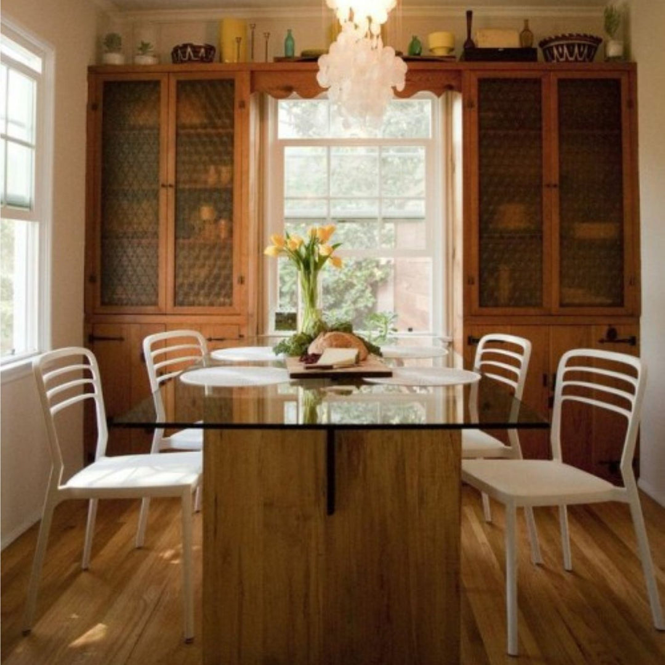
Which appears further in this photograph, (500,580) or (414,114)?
(414,114)

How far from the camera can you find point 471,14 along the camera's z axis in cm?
396

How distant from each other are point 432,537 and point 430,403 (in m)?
0.38

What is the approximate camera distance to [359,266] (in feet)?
14.3

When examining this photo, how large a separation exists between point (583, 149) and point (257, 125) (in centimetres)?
188

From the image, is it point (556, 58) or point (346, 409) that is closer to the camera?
point (346, 409)

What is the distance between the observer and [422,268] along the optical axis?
4.34 meters

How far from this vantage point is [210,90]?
3.93 metres

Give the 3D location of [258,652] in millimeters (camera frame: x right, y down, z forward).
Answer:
(-206, 897, 1963)

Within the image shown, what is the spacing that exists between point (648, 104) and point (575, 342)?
4.30 ft

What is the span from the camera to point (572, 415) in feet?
12.7

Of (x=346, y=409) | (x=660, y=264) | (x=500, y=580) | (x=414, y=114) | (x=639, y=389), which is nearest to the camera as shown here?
(x=346, y=409)

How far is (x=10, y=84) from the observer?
3.19 m

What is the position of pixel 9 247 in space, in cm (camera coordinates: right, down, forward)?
(-149, -39, 325)

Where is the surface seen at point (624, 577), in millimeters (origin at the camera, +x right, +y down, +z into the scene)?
(1120, 940, 2689)

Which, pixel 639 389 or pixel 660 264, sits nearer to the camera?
pixel 639 389

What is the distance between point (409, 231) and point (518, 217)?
703mm

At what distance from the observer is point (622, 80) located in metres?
3.82

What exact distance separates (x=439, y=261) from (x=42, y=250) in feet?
7.36

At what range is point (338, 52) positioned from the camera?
2613 mm

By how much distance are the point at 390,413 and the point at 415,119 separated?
2952 millimetres

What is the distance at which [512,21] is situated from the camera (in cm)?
411

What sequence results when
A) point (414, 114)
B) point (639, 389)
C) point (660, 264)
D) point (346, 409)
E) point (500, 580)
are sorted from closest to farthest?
point (346, 409), point (639, 389), point (500, 580), point (660, 264), point (414, 114)
